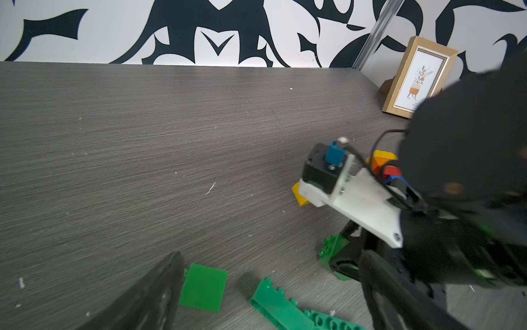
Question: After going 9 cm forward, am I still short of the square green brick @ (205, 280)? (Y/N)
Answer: N.

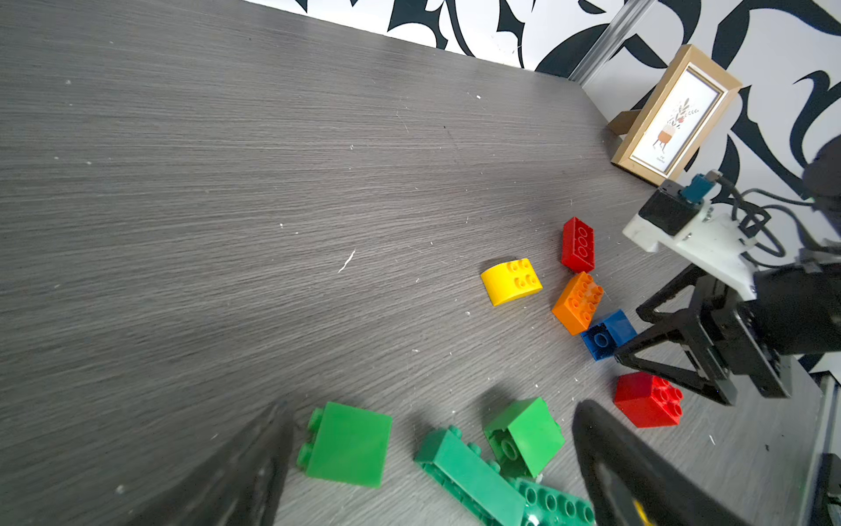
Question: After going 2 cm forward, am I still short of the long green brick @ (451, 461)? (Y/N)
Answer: Y.

